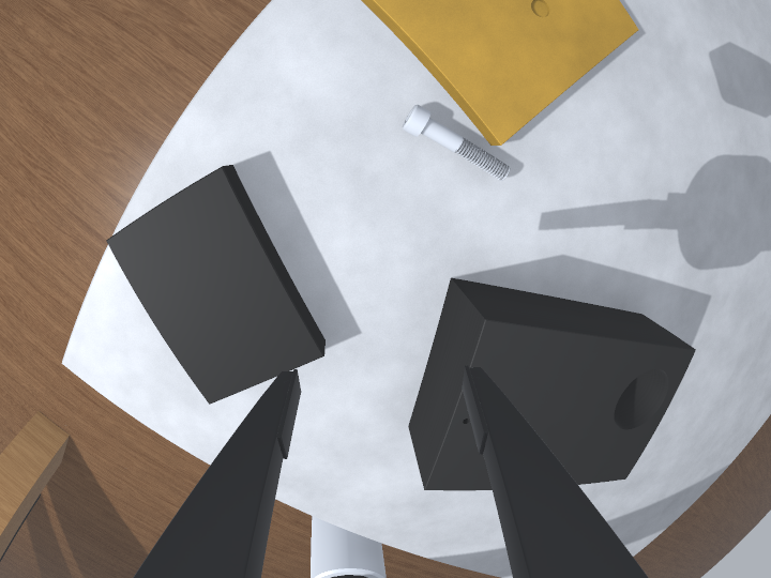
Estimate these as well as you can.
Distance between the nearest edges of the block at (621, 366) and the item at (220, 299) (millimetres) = 78
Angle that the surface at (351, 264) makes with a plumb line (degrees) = 90
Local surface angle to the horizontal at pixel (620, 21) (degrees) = 0
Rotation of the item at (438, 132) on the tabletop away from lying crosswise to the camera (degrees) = 28
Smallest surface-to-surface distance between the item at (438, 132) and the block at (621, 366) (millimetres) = 73
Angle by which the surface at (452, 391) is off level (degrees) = 90
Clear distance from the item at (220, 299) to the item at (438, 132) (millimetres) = 106
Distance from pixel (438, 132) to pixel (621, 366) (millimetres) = 195
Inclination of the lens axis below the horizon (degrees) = 69
